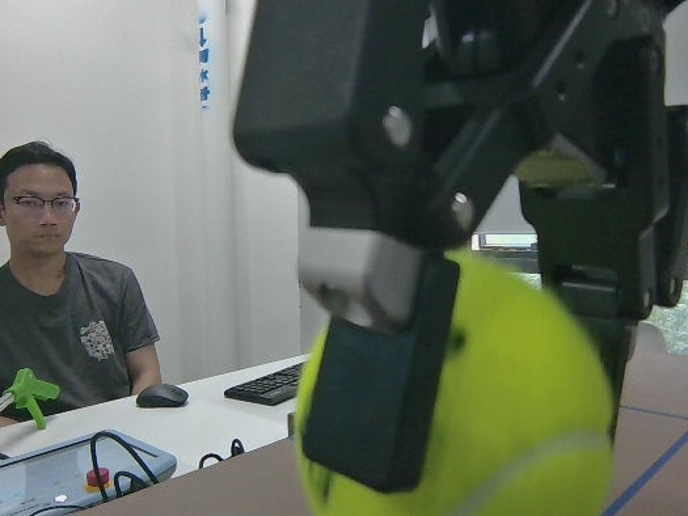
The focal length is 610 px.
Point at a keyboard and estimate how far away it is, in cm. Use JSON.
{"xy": [267, 384], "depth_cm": 135.8}
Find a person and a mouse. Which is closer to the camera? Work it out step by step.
Person: pixel (51, 329), depth ~ 146.1 cm
Mouse: pixel (163, 396), depth ~ 126.2 cm
Comparison: 126.2 < 146.1
Answer: mouse
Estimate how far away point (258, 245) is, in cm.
254.8
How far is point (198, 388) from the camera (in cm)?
139.3
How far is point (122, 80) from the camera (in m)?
2.50
